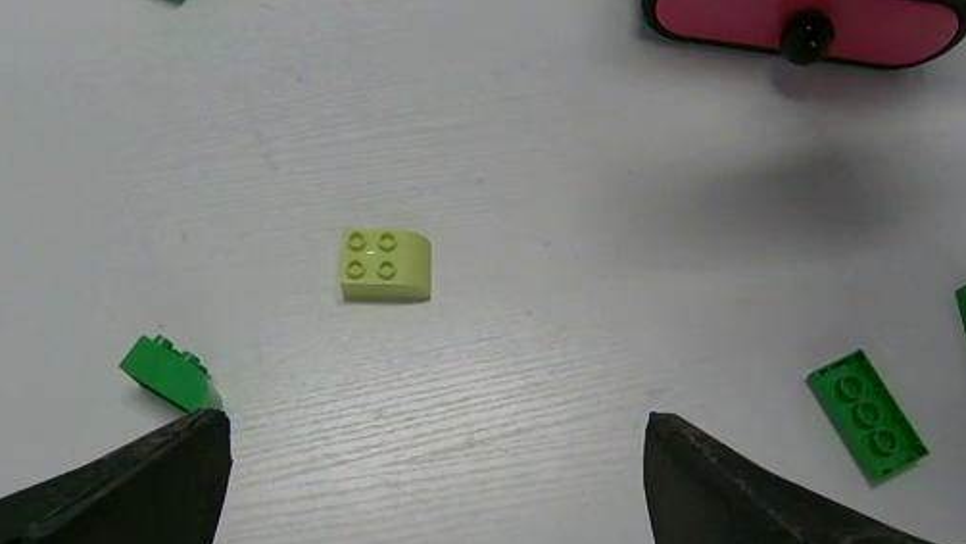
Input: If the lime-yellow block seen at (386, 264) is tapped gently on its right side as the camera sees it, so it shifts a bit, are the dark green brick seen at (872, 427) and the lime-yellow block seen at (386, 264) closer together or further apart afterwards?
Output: further apart
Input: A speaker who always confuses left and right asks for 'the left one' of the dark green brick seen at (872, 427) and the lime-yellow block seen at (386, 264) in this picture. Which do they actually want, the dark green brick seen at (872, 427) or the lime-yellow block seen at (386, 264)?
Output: the dark green brick
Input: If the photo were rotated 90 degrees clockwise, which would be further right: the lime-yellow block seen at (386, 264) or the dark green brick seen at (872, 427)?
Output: the lime-yellow block
